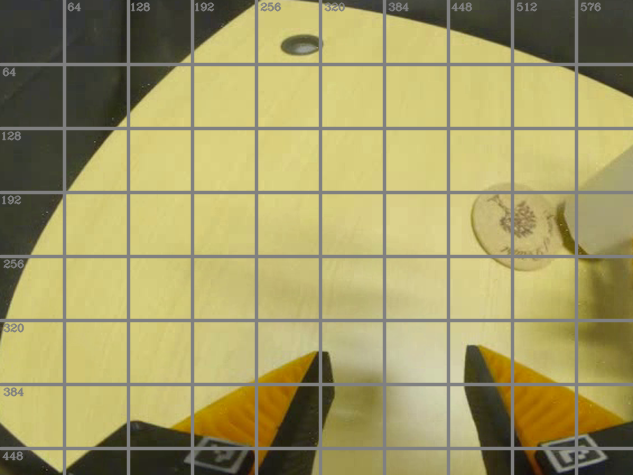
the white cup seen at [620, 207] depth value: 205mm
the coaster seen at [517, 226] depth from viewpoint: 292mm
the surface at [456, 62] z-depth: 406mm
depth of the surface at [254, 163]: 338mm
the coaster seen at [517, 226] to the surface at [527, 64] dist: 334mm
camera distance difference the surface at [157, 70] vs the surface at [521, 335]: 449mm
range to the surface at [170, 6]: 598mm
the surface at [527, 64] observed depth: 410mm
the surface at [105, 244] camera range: 305mm
